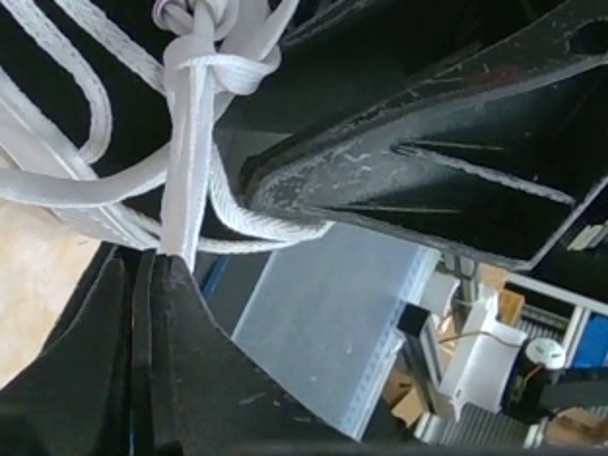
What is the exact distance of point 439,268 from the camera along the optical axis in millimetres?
980

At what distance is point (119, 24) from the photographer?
0.19m

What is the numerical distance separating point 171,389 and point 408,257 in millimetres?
732

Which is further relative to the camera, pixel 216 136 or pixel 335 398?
pixel 335 398

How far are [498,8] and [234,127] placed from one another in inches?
2.87

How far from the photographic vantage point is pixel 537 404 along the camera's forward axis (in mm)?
1088

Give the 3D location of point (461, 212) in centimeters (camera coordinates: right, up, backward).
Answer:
(3.9, 0.4, -22.6)

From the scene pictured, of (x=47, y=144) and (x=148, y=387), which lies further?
(x=47, y=144)

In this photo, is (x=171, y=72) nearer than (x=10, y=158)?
Yes

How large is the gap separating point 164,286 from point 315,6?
31.9cm

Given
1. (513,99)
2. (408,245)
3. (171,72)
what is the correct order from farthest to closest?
(408,245), (513,99), (171,72)

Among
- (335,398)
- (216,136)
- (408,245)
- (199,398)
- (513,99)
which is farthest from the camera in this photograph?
(408,245)

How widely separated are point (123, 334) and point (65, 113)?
0.365 ft

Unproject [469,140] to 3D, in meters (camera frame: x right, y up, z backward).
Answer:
(0.038, 0.021, -0.209)

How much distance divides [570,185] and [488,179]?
1.8cm

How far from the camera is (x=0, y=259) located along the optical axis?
271 millimetres

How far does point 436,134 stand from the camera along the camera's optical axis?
20.3 centimetres

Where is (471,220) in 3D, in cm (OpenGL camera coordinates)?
(4.1, 0.2, -22.6)

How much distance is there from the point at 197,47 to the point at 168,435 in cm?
12.4

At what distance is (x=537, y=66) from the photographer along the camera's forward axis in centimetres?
18.9

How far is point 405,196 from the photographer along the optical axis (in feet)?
0.71

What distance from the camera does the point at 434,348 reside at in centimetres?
96.3

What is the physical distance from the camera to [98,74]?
0.643 feet
